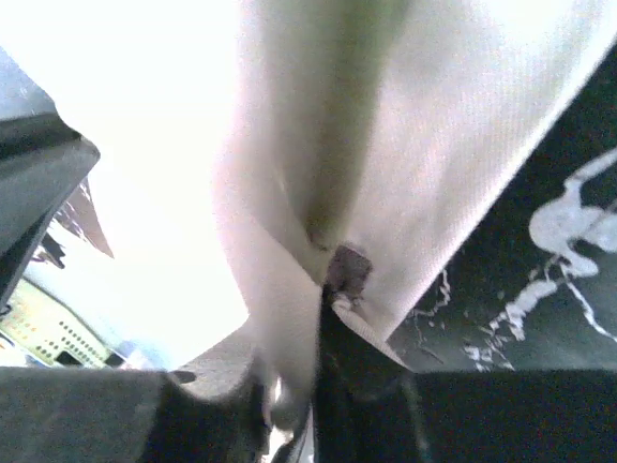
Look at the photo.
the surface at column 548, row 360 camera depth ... 10.7 cm
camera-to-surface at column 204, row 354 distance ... 8.8 cm
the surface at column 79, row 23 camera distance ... 9.8 cm
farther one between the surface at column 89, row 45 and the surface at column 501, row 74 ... the surface at column 89, row 45
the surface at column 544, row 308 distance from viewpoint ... 9.4 cm
